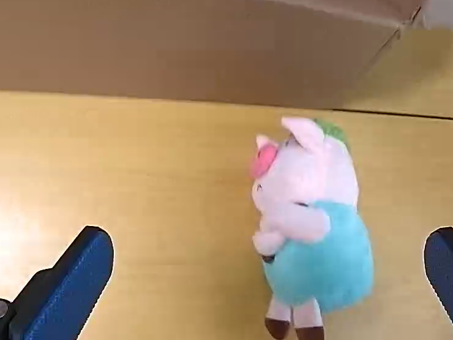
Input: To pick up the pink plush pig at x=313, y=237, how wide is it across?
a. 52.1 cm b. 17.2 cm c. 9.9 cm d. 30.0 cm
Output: c.
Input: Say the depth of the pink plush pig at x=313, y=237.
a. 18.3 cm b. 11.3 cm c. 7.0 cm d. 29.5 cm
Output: d.
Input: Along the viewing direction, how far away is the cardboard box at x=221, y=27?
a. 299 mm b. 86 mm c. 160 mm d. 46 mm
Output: a.
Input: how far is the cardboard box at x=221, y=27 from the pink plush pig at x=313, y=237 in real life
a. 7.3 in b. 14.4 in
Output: a.
